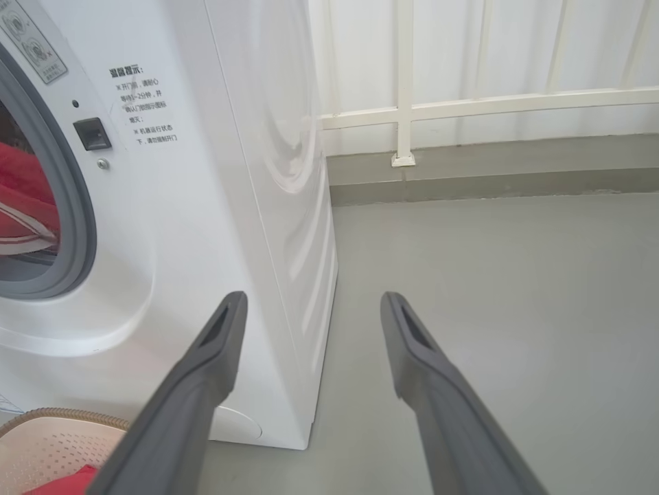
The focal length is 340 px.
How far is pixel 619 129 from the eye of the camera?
118.4 cm

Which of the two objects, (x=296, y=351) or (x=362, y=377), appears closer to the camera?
(x=296, y=351)

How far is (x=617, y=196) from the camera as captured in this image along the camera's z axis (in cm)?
100.7

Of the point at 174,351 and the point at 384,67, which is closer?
the point at 174,351

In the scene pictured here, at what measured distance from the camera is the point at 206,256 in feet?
0.90

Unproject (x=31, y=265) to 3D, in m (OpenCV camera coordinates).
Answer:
(-0.350, 0.020, 0.361)

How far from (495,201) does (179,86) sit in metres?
1.04

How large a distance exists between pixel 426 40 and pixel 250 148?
1.00m

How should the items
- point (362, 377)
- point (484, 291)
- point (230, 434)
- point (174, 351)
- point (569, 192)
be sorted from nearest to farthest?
1. point (174, 351)
2. point (230, 434)
3. point (362, 377)
4. point (484, 291)
5. point (569, 192)

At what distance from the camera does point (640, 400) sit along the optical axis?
51.0 cm

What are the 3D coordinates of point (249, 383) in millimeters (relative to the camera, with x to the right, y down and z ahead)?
(-93, 157, 371)

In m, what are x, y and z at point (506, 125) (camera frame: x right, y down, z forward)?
(0.601, -0.414, 1.222)

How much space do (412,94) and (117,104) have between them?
1.02 meters

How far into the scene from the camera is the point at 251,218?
291mm

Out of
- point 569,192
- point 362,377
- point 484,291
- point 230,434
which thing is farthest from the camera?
point 569,192

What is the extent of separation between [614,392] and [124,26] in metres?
0.74

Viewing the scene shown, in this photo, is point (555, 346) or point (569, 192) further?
point (569, 192)

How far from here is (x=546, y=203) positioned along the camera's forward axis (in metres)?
1.02

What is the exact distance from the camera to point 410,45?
1016mm

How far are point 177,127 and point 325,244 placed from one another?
0.45m

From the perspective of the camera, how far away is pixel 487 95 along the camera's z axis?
1118 millimetres

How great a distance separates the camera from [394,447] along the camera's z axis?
0.48 meters

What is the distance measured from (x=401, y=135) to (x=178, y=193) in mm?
1015
